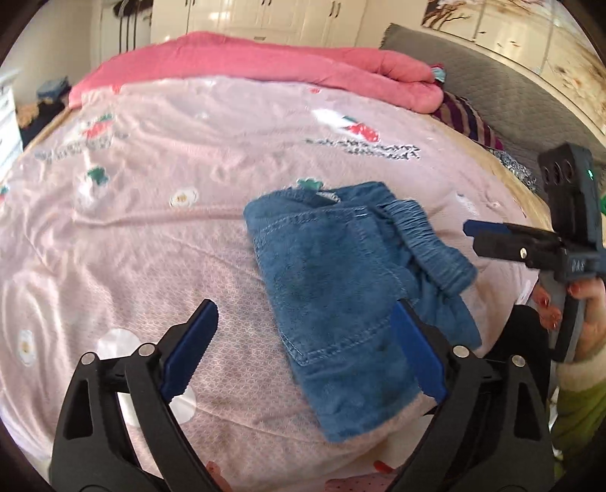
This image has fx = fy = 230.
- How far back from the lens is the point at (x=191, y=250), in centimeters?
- Approximately 19.3 cm.
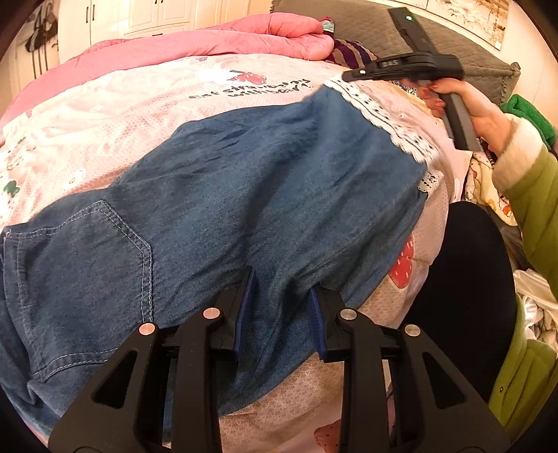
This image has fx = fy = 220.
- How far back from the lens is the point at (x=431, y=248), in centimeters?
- Approximately 19.7 cm.
